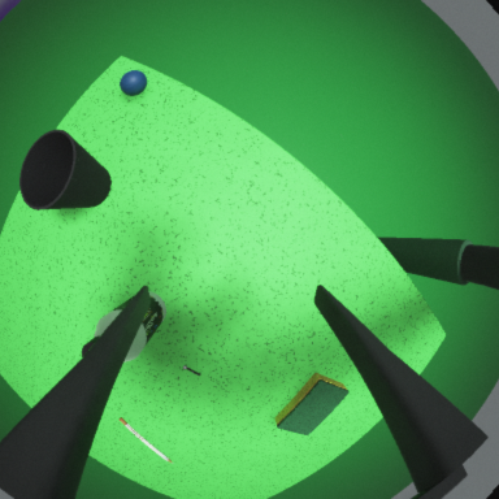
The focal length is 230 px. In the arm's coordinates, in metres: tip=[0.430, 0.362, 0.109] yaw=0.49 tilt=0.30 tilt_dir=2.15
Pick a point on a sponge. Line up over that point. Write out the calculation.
Sponge: at (311, 404)
Spot straight below the gripper: (228, 264)
Error right in the image ≈ 0.124 m
Error up in the image ≈ -0.207 m
Image right, in the arm's axes = (cos(yaw), sin(yaw)) = (cos(0.49), sin(0.49)) = (0.882, 0.471)
Image up, in the arm's axes = (-sin(yaw), cos(yaw)) = (-0.471, 0.882)
Move = error right × image right + error up × image up = 0.124 × (0.882, 0.471) + (-0.207) × (-0.471, 0.882) = (0.207, -0.124) m
Goal = tip + move = (0.430, 0.362) + (0.207, -0.124) = (0.637, 0.238) m
Length of the move = √(0.207² + (-0.124)²) = 0.241 m
Lined up to begin with (within 0.02 m)? 0.241 ≥ 0.02, so no
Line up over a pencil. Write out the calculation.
Pencil: at (143, 439)
Spot straight below the gripper: (228, 264)
Error right in the image ≈ -0.146 m
Error up in the image ≈ -0.325 m
Image right, in the arm's axes = (cos(yaw), sin(yaw)) = (cos(0.49), sin(0.49)) = (0.882, 0.471)
Image up, in the arm's axes = (-sin(yaw), cos(yaw)) = (-0.471, 0.882)
Move = error right × image right + error up × image up = -0.146 × (0.882, 0.471) + (-0.325) × (-0.471, 0.882) = (0.024, -0.355) m
Goal = tip + move = (0.430, 0.362) + (0.024, -0.355) = (0.454, 0.007) m
Length of the move = √(0.024² + (-0.355)²) = 0.356 m
Lined up to begin with (within 0.02 m)? 0.356 ≥ 0.02, so no
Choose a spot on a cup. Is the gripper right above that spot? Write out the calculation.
Cup: at (53, 173)
Spot straight below the gripper: (228, 264)
Error right in the image ≈ -0.217 m
Error up in the image ≈ 0.114 m
Image right, in the arm's axes = (cos(yaw), sin(yaw)) = (cos(0.49), sin(0.49)) = (0.882, 0.471)
Image up, in the arm's axes = (-sin(yaw), cos(yaw)) = (-0.471, 0.882)
Move = error right × image right + error up × image up = -0.217 × (0.882, 0.471) + 0.114 × (-0.471, 0.882) = (-0.245, -0.002) m
Goal = tip + move = (0.430, 0.362) + (-0.245, -0.002) = (0.185, 0.360) m
Length of the move = √((-0.245)² + (-0.002)²) = 0.245 m
Lined up (within 0.02 m)? 0.245 ≥ 0.02, so no
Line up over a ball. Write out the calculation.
Ball: at (133, 82)
Spot straight below the gripper: (228, 264)
Error right in the image ≈ -0.126 m
Error up in the image ≈ 0.240 m
Image right, in the arm's axes = (cos(yaw), sin(yaw)) = (cos(0.49), sin(0.49)) = (0.882, 0.471)
Image up, in the arm's axes = (-sin(yaw), cos(yaw)) = (-0.471, 0.882)
Move = error right × image right + error up × image up = -0.126 × (0.882, 0.471) + 0.240 × (-0.471, 0.882) = (-0.224, 0.152) m
Goal = tip + move = (0.430, 0.362) + (-0.224, 0.152) = (0.206, 0.514) m
Length of the move = √((-0.224)² + 0.152²) = 0.271 m
Lined up to begin with (within 0.02 m)? 0.271 ≥ 0.02, so no
